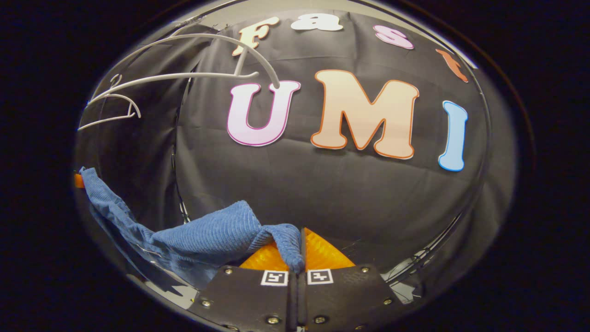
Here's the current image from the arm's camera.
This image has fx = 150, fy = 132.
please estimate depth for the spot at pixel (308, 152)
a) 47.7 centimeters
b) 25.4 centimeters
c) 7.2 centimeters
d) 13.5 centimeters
a) 47.7 centimeters

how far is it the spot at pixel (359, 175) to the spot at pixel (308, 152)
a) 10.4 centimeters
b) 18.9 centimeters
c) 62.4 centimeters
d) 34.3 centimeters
b) 18.9 centimeters

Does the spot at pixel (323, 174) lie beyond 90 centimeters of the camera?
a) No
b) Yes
a) No

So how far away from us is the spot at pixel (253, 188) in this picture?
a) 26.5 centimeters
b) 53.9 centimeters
b) 53.9 centimeters

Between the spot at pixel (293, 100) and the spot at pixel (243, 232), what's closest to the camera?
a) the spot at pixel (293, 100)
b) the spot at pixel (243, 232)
b) the spot at pixel (243, 232)

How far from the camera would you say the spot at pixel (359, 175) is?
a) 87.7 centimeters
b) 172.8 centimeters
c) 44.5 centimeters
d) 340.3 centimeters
c) 44.5 centimeters

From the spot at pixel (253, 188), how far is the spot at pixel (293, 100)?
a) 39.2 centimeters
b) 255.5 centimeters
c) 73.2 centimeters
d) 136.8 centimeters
a) 39.2 centimeters

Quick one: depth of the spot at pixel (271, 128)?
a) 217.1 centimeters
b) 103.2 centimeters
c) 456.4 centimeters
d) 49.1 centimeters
d) 49.1 centimeters

